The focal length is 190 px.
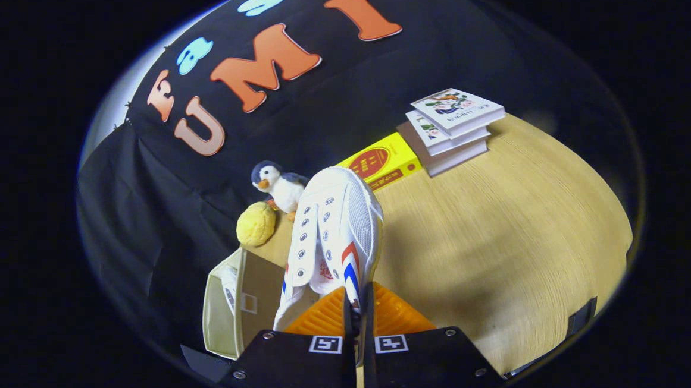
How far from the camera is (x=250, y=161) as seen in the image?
0.843 metres

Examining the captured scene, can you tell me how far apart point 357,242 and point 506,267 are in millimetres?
240

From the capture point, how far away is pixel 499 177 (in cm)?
29.1

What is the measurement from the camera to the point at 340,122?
2.225ft

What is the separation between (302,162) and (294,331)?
0.809 meters

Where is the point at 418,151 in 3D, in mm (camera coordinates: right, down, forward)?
(168, -115, 423)

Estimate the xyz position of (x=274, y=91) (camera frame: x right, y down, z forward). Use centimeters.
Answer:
(-26.5, -43.3, 59.2)

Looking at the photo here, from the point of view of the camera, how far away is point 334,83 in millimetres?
567

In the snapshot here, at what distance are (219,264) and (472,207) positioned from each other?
1.786ft

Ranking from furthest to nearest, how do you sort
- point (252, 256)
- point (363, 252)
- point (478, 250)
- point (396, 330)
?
point (252, 256) > point (478, 250) > point (363, 252) > point (396, 330)

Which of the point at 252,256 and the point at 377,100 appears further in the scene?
the point at 377,100

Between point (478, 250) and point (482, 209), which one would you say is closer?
point (478, 250)

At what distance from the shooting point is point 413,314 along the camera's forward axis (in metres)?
0.084

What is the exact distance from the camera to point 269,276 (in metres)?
0.324

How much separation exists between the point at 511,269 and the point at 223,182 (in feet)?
4.047

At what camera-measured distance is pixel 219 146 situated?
30.74 inches

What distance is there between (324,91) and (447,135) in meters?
0.460

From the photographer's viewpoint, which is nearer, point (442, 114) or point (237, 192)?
point (442, 114)

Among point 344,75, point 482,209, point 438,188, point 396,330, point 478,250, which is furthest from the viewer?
point 344,75

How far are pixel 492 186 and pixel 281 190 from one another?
549mm

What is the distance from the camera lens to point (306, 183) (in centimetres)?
61.5

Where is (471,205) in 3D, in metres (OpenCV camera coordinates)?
(0.223, 0.021, 0.296)

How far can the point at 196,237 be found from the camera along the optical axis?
0.899 m
